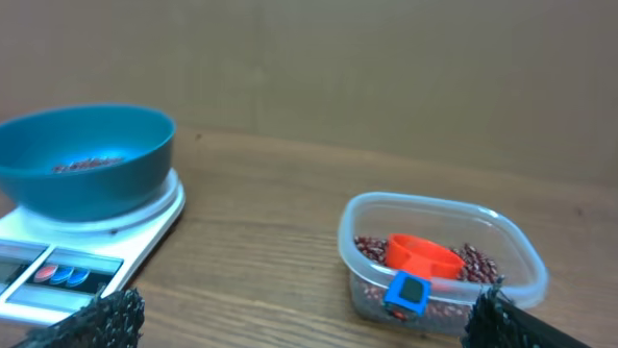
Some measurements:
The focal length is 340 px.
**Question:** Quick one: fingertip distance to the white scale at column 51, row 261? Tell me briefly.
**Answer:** Looks like 30.0 centimetres.

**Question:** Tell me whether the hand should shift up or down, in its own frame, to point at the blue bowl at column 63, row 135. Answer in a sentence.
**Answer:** In the gripper's own frame, the vertical direction toward the blue bowl at column 63, row 135 is down.

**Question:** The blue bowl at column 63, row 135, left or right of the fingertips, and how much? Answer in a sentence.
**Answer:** I'd say 28.0 centimetres left.

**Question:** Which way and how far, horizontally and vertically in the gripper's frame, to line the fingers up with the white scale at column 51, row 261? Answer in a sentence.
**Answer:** It's 22.6 centimetres left and 11.0 centimetres down in the gripper's frame.

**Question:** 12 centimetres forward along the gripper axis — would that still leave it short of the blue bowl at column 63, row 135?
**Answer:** Yes.

